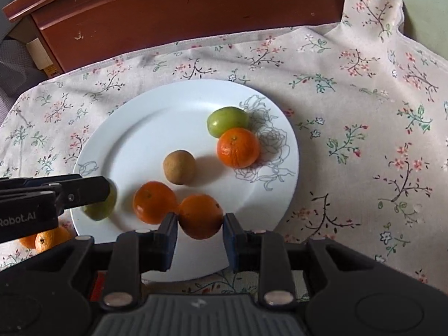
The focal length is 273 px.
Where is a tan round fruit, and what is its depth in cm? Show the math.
Location: (179, 166)
Edge pixels: (179, 149), (179, 185)
Apparent size = 185 - 149 = 36 px
Actual size ≈ 2.8 cm
Depth = focal length × actual size / apparent size = 273 × 2.8 / 36 = 21.2 cm
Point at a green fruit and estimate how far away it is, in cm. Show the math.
Location: (227, 122)
Edge pixels: (206, 127), (247, 114)
Apparent size = √((247 - 206)² + (127 - 114)²) = 43 px
Actual size ≈ 3.7 cm
Depth = focal length × actual size / apparent size = 273 × 3.7 / 43 = 23.5 cm
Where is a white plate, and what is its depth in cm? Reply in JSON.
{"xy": [143, 142], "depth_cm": 26.4}
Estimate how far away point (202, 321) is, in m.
0.050
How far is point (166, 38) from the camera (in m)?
0.345
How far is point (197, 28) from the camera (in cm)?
33.1
